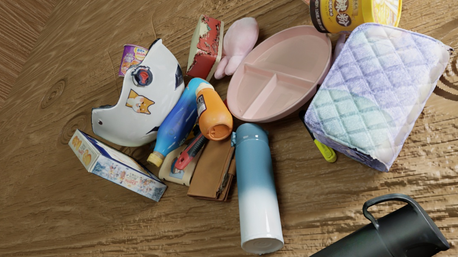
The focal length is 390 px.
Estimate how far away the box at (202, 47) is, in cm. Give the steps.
Opposite edges: (212, 17), (201, 78)
Real span parallel to the image plane ~ 14.8 cm
Span in pixels = sqrt((212 - 201)**2 + (78 - 17)**2) = 62 px
Distance from the camera = focal length * real span / span in pixels = 390 * 14.8 / 62 = 93.1 cm
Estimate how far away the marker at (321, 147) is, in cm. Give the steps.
Opposite edges: (299, 112), (334, 162)
Real span parallel to the image plane ~ 10.1 cm
Span in pixels = sqrt((334 - 299)**2 + (162 - 112)**2) = 61 px
Distance from the camera = focal length * real span / span in pixels = 390 * 10.1 / 61 = 64.6 cm
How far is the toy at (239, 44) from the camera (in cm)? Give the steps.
Opposite edges: (250, 17), (219, 79)
Real span parallel to the image plane ~ 16.0 cm
Span in pixels = sqrt((250 - 219)**2 + (79 - 17)**2) = 69 px
Distance from the camera = focal length * real span / span in pixels = 390 * 16.0 / 69 = 90.4 cm
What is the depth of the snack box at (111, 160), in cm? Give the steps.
Opposite edges: (68, 142), (164, 193)
Real span parallel to the image plane ~ 24.2 cm
Span in pixels = sqrt((164 - 68)**2 + (193 - 142)**2) = 109 px
Distance from the camera = focal length * real span / span in pixels = 390 * 24.2 / 109 = 86.6 cm
